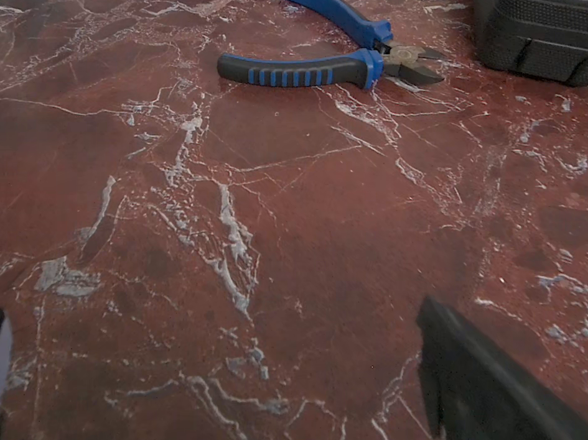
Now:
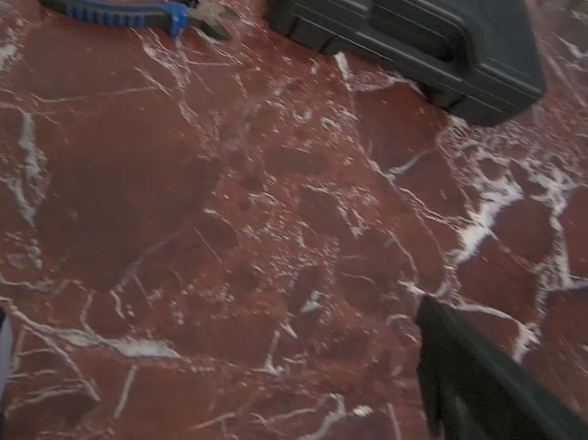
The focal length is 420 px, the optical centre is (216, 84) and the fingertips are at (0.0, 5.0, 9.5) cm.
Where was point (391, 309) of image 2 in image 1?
out of view
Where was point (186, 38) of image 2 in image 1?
[382, 89]
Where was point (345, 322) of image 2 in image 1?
out of view
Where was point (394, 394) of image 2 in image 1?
out of view
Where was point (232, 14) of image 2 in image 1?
[433, 55]
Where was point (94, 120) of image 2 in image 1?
[298, 187]
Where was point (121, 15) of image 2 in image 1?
[307, 72]
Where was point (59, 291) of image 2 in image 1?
[298, 415]
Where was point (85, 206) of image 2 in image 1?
[309, 294]
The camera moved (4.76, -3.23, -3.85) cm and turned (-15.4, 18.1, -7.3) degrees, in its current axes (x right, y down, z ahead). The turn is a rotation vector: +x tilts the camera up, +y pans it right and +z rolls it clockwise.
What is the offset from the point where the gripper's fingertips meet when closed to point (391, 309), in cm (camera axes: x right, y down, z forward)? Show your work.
Same point in image 1: out of view, so can't triangulate
Depth ≈ 26.9 cm
Right of the camera ≈ 11.2 cm
Down from the camera ≈ 13.5 cm
Offset = (right, down, depth) - fingertips = (11.2, 13.5, 26.9) - (0.0, 5.0, 9.5) = (11.2, 8.5, 17.4) cm
Between the fingers? no
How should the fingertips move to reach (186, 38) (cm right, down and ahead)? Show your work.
Same point in image 1: (382, 89)
Lens distortion: small
Corrected for the turn = (382, 89) rotated by (15.4, -18.1, 7.3) degrees = (249, -11)
Shift in x = 249 - 186 = 63 px
Pixels from centre = 249 - 216 = 33 px
Depth = (focal length * move right - pixels from centre * move ahead) / shift = (420 * 4.76 - 33 * (-3.85)) / 63 = (1999.2 - (-127.05)) / 63 = 2126.25 / 63 = 33.8 cm
Right of the camera ≈ -2.4 cm
Down from the camera ≈ -3.5 cm
Offset = (right, down, depth) - fingertips = (-2.4, -3.5, 33.8) - (0.0, 5.0, 9.5) = (-2.4, -8.5, 24.3) cm
Between the fingers? no
